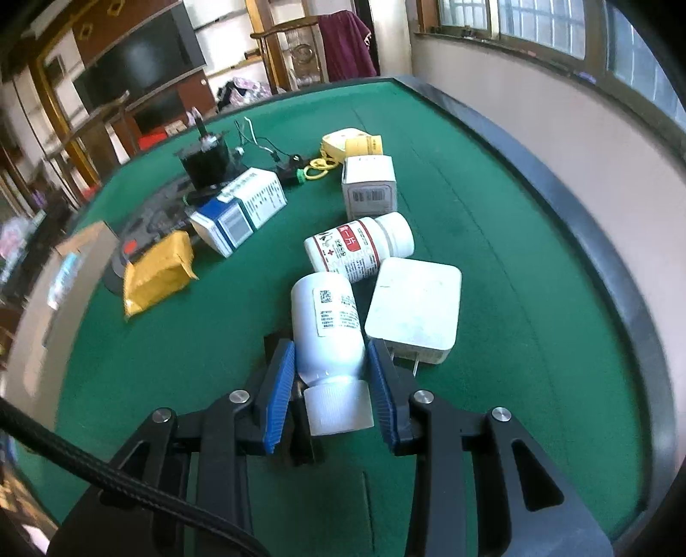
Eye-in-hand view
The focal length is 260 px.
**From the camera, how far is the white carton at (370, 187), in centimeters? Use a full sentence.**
From the viewpoint of this photo, the white carton at (370, 187) is 15 cm away.

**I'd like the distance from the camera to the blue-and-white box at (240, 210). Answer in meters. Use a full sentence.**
From where the picture was taken, the blue-and-white box at (240, 210) is about 0.19 m away.

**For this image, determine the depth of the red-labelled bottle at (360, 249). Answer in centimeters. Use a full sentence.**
The estimated depth of the red-labelled bottle at (360, 249) from the camera is 14 cm.

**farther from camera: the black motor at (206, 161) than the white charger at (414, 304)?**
yes

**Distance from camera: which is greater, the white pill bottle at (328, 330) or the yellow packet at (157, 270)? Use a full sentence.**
From the camera's viewpoint, the farther of the white pill bottle at (328, 330) and the yellow packet at (157, 270) is the yellow packet.

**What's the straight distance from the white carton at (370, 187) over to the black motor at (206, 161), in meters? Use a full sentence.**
Measured in 3D, the distance from the white carton at (370, 187) to the black motor at (206, 161) is 0.19 m.

